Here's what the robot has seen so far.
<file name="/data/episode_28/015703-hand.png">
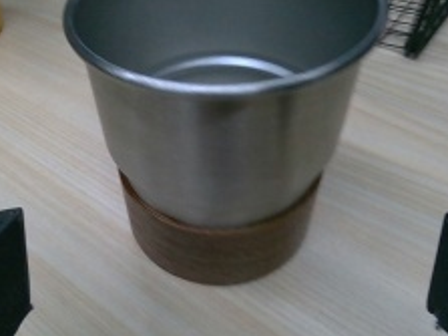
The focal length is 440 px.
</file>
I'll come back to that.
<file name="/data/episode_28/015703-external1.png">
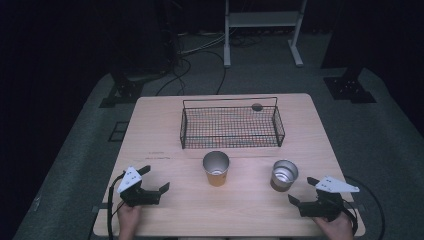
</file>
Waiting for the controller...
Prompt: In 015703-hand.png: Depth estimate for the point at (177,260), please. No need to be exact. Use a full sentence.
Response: The distance between the camera and the point at (177,260) comes out to 14 centimetres.

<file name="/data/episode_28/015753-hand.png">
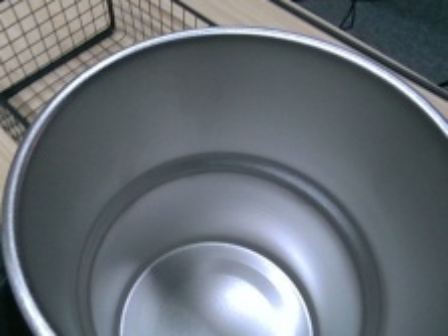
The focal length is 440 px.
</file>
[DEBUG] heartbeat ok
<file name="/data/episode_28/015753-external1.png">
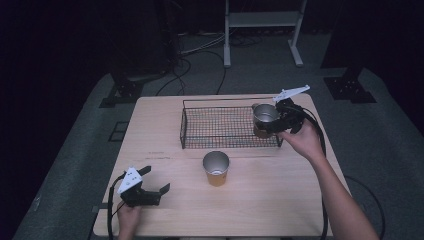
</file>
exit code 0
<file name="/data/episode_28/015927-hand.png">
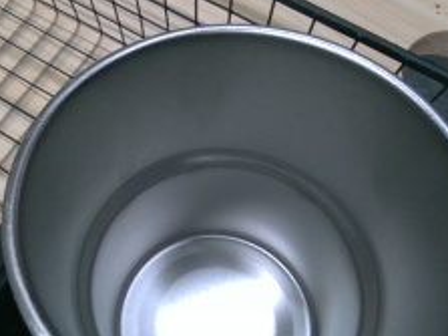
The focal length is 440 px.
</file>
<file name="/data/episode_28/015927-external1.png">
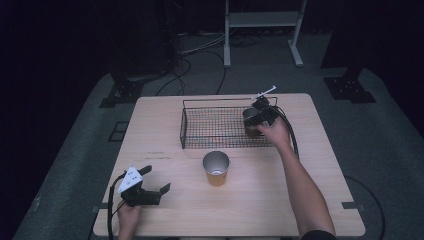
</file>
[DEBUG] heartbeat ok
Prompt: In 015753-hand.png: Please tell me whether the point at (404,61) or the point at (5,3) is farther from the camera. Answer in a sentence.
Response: Of the point at (404,61) and the point at (5,3), the more remote from the camera is the point at (404,61).

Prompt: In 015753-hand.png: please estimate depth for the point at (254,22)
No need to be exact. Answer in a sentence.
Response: Looking through the camera, the point at (254,22) is about 43 centimetres away.

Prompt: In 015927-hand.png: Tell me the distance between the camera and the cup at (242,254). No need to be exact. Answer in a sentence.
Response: From the lens, the cup at (242,254) is about 12 centimetres away.

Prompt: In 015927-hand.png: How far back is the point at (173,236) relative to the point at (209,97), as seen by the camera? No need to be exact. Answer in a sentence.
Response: Depth-wise, the point at (173,236) exceeds the point at (209,97) by 3 centimetres.

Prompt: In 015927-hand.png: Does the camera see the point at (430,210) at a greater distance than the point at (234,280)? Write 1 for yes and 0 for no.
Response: 0

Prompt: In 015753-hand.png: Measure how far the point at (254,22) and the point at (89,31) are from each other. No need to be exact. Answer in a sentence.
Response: The direct distance between the point at (254,22) and the point at (89,31) works out to 16 centimetres.

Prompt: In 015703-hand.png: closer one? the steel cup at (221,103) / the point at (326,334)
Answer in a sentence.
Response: In the comparison between the steel cup at (221,103) and the point at (326,334), the closer to the camera is the steel cup at (221,103).

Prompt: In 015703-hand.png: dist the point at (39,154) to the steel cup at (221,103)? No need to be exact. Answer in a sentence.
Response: The steel cup at (221,103) lies at a distance from the point at (39,154) of about 13 centimetres.

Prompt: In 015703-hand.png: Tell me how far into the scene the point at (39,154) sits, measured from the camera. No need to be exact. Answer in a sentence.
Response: Along the camera's viewing axis, the point at (39,154) is 19 centimetres out.

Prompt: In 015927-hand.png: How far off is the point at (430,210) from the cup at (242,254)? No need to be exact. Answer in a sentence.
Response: The distance from the cup at (242,254) to the point at (430,210) is 6 centimetres.

